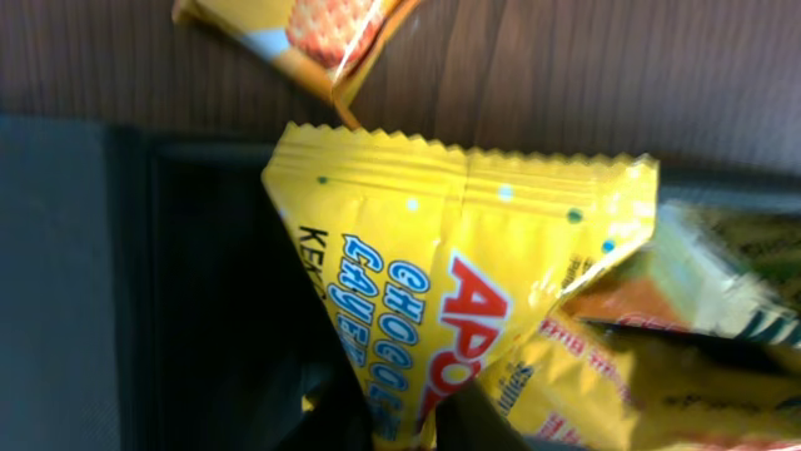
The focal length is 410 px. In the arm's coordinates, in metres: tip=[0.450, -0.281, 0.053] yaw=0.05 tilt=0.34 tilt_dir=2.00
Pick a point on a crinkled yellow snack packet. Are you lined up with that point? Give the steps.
Crinkled yellow snack packet: pixel (438, 231)
Going straight down, the gripper lands at: (399, 370)
Offset right in the picture ≈ 0.010 m
Offset up in the picture ≈ 0.038 m
Picture right, in the arm's axes = (cos(yaw), sin(yaw)) = (cos(0.05), sin(0.05)) = (0.999, 0.050)
Picture up, in the arm's axes = (-sin(yaw), cos(yaw)) = (-0.050, 0.999)
Move = offset right × picture right + offset up × picture up = 0.010 × (0.999, 0.050) + 0.038 × (-0.050, 0.999) = (0.008, 0.038) m
Goal = tip + move = (0.450, -0.281) + (0.008, 0.038) = (0.458, -0.243) m
Length of the move = √(0.008² + 0.038²) = 0.039 m
Lined up (within 0.02 m)? 0.039 ≥ 0.02, so no
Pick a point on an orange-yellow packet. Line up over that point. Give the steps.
Orange-yellow packet: pixel (321, 38)
Going straight down, the gripper lands at: (399, 370)
Offset right in the picture ≈ -0.028 m
Offset up in the picture ≈ 0.084 m
Picture right, in the arm's axes = (cos(yaw), sin(yaw)) = (cos(0.05), sin(0.05)) = (0.999, 0.050)
Picture up, in the arm's axes = (-sin(yaw), cos(yaw)) = (-0.050, 0.999)
Move = offset right × picture right + offset up × picture up = -0.028 × (0.999, 0.050) + 0.084 × (-0.050, 0.999) = (-0.032, 0.083) m
Goal = tip + move = (0.450, -0.281) + (-0.032, 0.083) = (0.418, -0.198) m
Length of the move = √((-0.032)² + 0.083²) = 0.089 m
Lined up before moving (within 0.02 m)? 0.089 ≥ 0.02, so no
